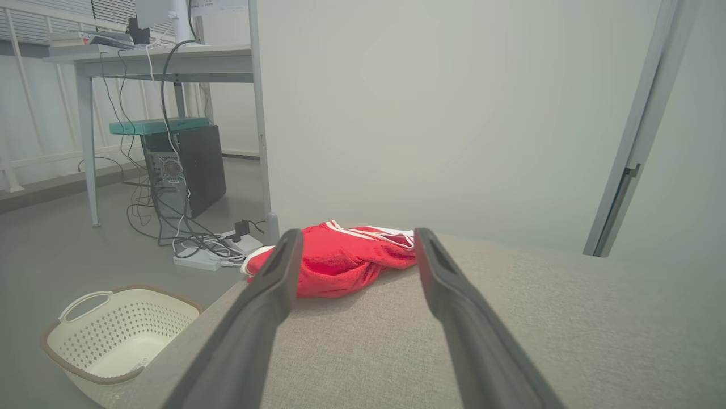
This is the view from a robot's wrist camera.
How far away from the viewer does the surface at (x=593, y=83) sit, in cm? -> 62.0
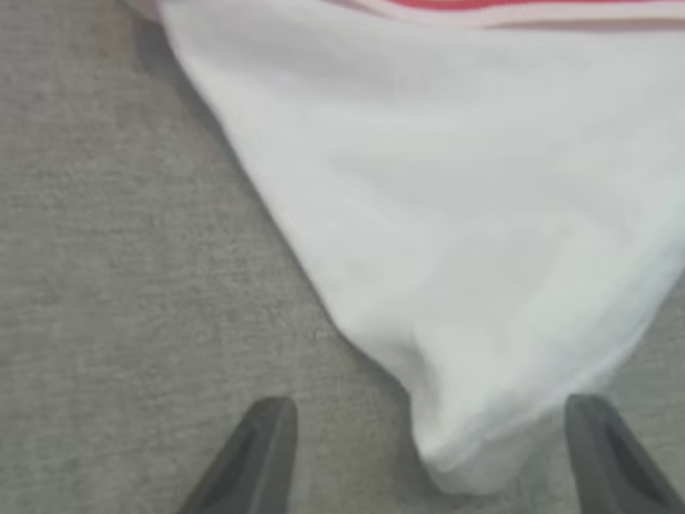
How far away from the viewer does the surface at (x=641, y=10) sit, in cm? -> 14.1
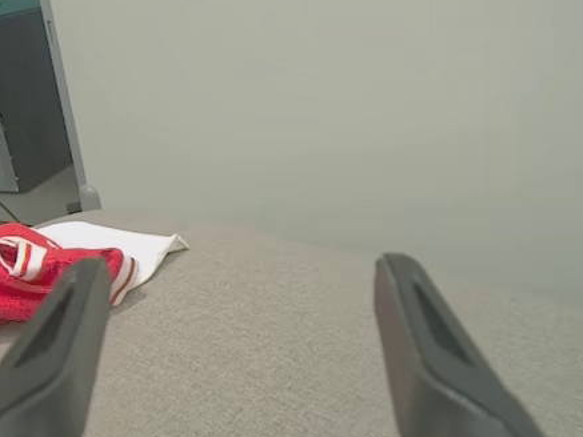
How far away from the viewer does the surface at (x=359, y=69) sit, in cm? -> 70.3
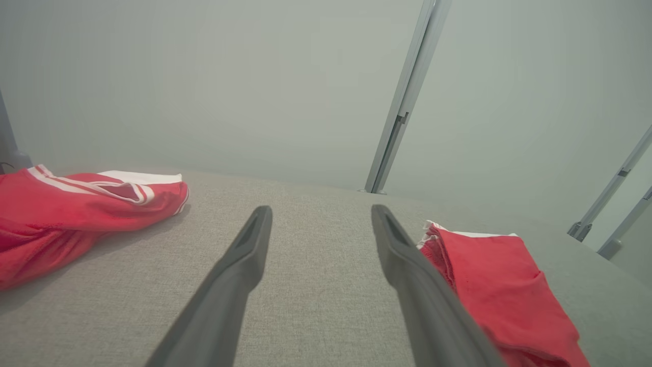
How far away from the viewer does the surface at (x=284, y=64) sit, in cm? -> 60.8
